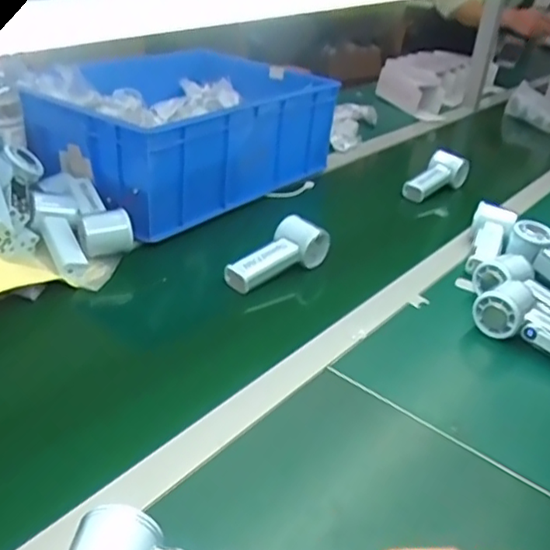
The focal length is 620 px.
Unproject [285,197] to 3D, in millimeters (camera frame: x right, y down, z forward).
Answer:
(19, -137, 1100)

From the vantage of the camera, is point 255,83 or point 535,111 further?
point 535,111

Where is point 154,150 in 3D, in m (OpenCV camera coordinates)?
(-0.160, -0.166, 0.825)

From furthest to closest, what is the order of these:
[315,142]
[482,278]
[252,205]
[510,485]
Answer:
1. [315,142]
2. [252,205]
3. [482,278]
4. [510,485]

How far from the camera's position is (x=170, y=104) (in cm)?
122.4

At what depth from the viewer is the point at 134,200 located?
2.859 feet

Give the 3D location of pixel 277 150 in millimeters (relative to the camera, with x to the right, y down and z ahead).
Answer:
(5, -215, 1067)

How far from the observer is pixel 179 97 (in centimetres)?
124.9

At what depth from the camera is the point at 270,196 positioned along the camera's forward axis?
106.7 centimetres

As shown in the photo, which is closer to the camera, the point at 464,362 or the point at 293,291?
the point at 464,362

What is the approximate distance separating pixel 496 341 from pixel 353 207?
59.2cm

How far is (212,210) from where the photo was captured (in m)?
0.95

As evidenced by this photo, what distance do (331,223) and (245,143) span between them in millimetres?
367

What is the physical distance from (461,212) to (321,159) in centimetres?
30.9

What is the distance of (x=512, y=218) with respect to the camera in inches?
35.79

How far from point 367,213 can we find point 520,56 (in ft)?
4.59

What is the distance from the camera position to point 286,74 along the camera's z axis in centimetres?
118.4

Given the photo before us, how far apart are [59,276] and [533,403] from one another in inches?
22.49

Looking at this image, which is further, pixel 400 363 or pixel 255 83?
pixel 255 83

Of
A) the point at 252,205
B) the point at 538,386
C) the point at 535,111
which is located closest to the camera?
the point at 538,386

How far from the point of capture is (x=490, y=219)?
92.4cm

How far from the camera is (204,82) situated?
1277 mm

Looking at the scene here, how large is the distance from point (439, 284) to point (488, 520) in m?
0.36
